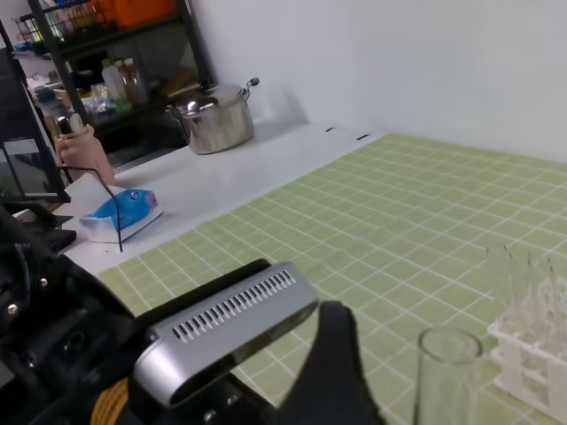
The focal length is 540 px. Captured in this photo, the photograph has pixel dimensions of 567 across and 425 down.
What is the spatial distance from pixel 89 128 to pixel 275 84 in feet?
1.926

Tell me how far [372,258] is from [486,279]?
163 mm

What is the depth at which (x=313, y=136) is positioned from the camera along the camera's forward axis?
58.11 inches

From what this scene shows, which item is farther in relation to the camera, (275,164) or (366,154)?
(275,164)

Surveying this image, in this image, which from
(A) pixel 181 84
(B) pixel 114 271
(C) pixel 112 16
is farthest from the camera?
(A) pixel 181 84

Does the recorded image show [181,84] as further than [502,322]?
Yes

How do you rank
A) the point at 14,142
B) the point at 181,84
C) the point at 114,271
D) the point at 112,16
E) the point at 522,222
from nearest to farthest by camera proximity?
the point at 522,222, the point at 114,271, the point at 14,142, the point at 112,16, the point at 181,84

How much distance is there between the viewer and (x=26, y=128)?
3.683ft

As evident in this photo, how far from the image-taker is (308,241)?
86.8cm

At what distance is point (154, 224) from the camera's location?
1153mm

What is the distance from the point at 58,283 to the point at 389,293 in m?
0.473

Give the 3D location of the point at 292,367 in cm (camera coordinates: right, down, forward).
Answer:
(2.0, 15.6, 60.0)

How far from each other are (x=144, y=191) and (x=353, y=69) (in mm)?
577

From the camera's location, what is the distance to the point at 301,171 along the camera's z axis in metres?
1.236

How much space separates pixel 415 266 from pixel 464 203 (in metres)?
0.188

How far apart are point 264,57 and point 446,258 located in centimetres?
116.6

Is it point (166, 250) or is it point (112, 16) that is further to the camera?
point (112, 16)

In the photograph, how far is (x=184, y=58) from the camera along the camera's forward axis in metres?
2.281

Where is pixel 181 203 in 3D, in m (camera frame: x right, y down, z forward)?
(-0.216, -0.056, 1.249)

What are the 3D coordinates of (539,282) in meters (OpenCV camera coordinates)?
(0.227, 0.048, 0.465)

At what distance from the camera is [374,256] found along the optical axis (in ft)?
2.533

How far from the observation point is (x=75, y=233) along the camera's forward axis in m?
1.194

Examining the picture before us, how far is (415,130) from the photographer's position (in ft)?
3.886
